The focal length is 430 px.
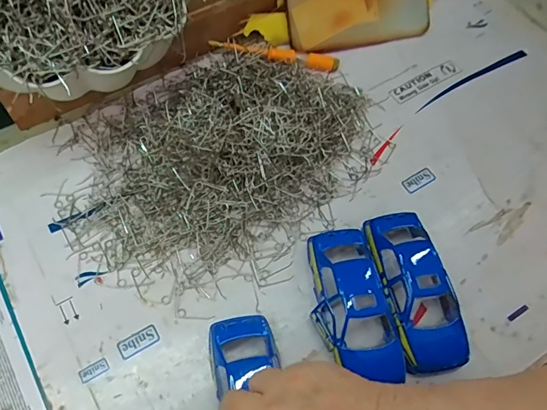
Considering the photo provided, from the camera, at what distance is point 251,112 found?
15.78 inches

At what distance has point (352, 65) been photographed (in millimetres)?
485

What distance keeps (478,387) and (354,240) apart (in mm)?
156

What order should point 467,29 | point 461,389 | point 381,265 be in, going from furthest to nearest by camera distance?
point 467,29 → point 381,265 → point 461,389

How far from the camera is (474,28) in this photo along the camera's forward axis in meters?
0.544

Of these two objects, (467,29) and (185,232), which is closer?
(185,232)

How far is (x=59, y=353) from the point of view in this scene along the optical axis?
1.057 ft

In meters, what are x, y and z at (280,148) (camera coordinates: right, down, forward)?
(0.005, -0.052, 0.399)

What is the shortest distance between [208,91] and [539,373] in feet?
1.071

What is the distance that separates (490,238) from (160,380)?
0.315 m

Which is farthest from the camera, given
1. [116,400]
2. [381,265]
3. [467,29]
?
[467,29]

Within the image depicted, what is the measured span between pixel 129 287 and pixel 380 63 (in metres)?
0.350

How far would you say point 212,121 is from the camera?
1.248 feet

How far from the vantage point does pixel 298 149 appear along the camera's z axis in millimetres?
404

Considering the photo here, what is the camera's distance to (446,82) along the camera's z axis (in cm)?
50.8

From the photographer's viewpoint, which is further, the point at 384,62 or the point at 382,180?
the point at 384,62

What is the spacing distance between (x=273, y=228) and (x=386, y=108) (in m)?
0.187

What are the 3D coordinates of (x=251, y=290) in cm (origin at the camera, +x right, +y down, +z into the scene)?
(-2.0, 7.4, 36.8)

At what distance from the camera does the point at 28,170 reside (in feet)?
1.292

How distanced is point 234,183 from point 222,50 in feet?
0.588

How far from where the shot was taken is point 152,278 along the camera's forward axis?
0.359 meters

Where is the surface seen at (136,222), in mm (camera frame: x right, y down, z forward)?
(-124, 16, 378)
